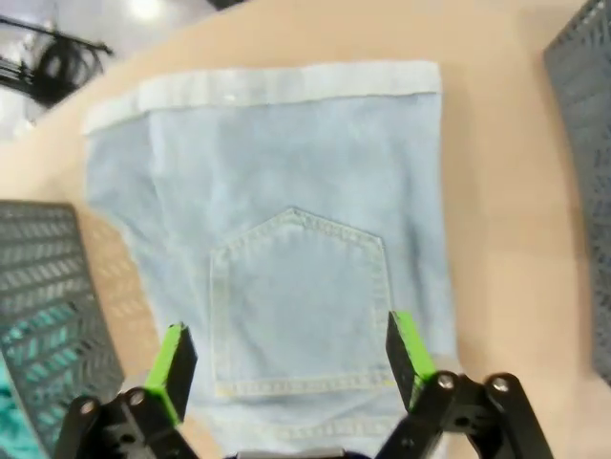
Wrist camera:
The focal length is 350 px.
Q: Give me the signed offset of the back pocket from the camera along each of the axes x right, y up, z forward, in m.
A: (-0.004, -0.035, 0.226)
